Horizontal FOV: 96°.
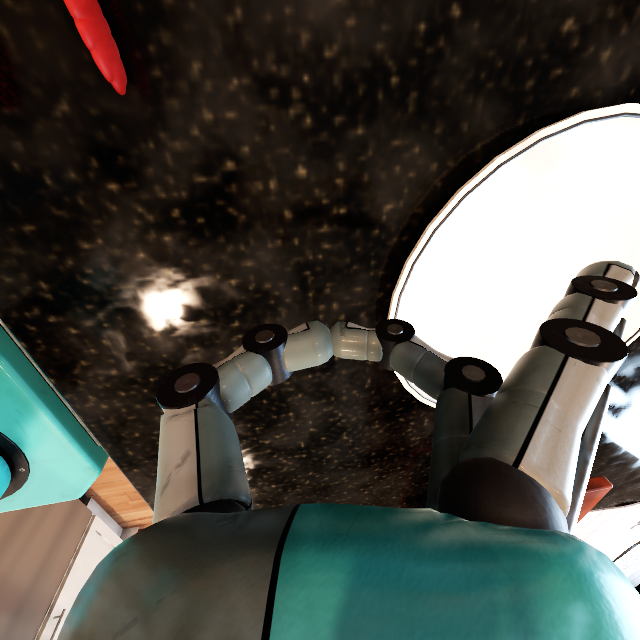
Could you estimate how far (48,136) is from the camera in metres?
0.144

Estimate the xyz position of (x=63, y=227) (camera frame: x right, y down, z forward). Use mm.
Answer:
(-149, -54, 166)

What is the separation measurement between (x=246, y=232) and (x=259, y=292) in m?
0.043

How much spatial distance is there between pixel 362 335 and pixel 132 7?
0.173 metres

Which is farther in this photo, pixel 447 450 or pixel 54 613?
pixel 54 613

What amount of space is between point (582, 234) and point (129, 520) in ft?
8.977

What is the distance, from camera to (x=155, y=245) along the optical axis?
0.179 metres

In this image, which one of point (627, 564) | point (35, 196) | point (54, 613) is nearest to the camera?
point (35, 196)

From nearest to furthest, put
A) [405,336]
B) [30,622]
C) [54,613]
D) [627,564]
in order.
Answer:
1. [405,336]
2. [30,622]
3. [54,613]
4. [627,564]

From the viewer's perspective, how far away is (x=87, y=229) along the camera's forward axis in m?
0.168

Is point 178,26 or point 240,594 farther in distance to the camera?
point 178,26

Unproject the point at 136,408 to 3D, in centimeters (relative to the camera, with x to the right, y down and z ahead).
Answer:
(-15.9, 7.7, 24.8)

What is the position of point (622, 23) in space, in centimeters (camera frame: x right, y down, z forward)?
(16.3, -16.0, 15.4)

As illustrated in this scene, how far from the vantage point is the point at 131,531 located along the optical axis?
79.11 inches

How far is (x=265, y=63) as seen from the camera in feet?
0.464

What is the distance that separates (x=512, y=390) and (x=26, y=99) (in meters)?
0.226

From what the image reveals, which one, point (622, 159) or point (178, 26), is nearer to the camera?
point (178, 26)

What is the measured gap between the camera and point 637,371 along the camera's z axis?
332 mm

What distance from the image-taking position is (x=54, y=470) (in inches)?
11.37

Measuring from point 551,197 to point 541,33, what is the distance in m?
0.090

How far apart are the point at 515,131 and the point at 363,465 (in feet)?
1.145

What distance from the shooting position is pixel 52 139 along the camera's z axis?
145 millimetres

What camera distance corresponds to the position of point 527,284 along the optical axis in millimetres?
232
